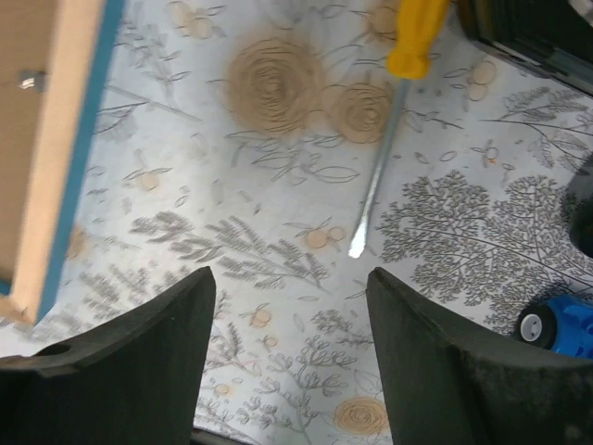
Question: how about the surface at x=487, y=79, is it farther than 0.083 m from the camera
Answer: Yes.

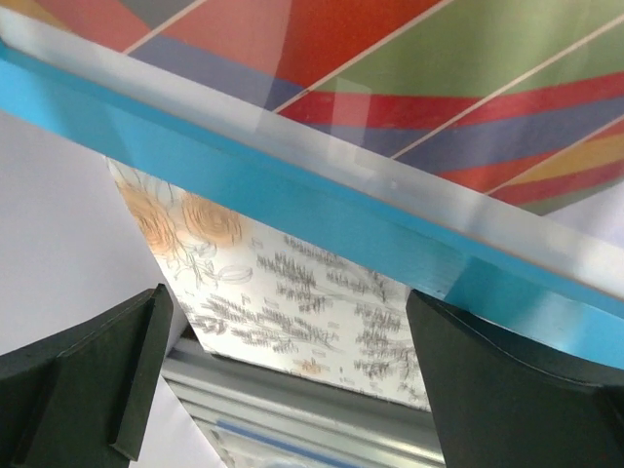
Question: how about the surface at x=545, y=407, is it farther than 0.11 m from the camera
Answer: No.

